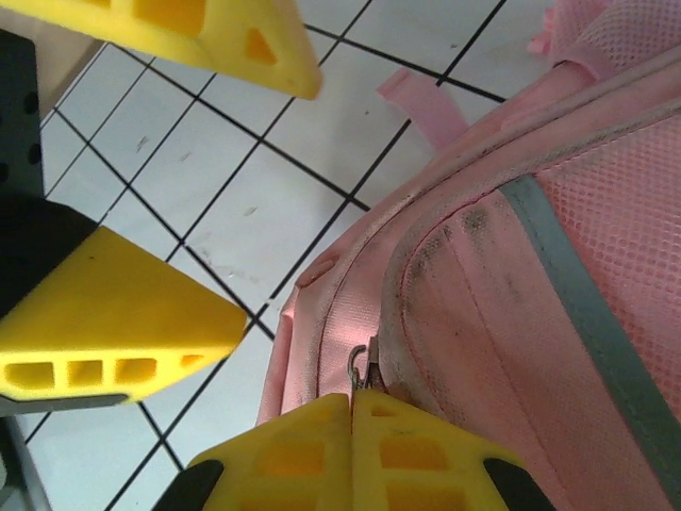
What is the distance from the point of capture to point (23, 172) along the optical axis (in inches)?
4.91

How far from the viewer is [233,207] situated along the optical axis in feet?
1.027

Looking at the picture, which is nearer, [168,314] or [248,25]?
[248,25]

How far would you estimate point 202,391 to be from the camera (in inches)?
10.71

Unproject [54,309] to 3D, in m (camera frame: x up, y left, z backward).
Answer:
(-0.013, 0.076, -0.111)

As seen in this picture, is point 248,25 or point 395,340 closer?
point 248,25

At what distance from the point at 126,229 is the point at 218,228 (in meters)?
0.104

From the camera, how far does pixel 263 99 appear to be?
0.339 meters

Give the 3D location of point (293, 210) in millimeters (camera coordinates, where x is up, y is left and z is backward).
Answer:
(34, 32, -290)

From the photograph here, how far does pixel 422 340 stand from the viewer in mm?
105

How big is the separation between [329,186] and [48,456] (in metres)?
0.288

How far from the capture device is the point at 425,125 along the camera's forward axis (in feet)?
0.874

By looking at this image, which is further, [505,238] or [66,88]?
[66,88]

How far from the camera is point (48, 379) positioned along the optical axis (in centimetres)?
11.1

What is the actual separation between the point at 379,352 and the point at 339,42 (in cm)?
29.1

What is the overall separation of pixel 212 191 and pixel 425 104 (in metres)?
0.172

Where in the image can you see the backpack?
(500, 287)

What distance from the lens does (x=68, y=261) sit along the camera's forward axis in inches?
4.92
